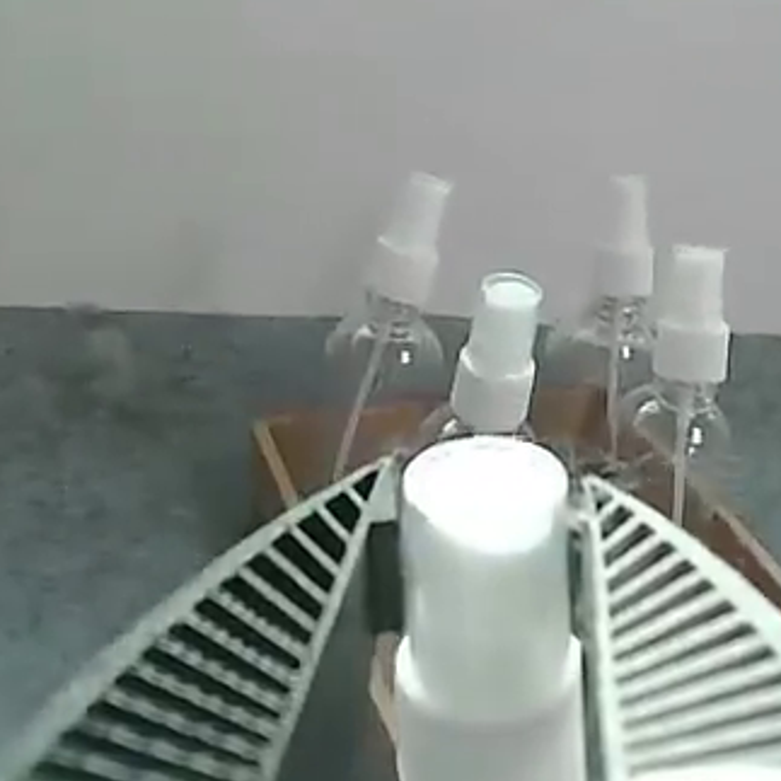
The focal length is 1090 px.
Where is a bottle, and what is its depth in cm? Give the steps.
Position in the image: (383, 349)
Endpoints: (334, 329), (435, 338)
Span in the image = √((435 - 334)² + (338 - 329)²) = 101 px
Physical span ≈ 3.4 cm
Distance = focal length · physical span / span in the image = 1090 · 3.4 / 101 = 36.7 cm
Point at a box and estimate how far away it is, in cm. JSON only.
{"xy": [286, 441], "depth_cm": 39.8}
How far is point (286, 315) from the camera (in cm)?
53.9
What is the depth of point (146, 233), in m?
0.50
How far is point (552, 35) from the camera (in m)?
0.48
